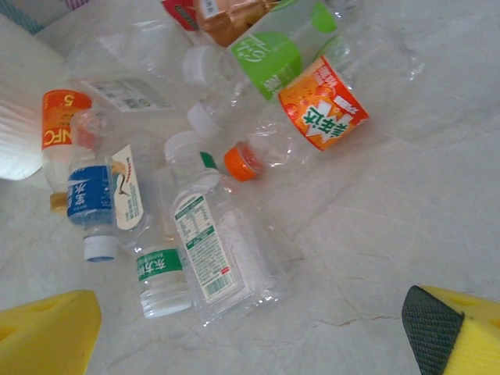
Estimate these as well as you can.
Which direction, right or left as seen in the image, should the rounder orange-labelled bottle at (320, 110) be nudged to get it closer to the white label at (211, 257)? left
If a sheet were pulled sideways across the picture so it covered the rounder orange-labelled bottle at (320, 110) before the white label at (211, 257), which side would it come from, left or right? right
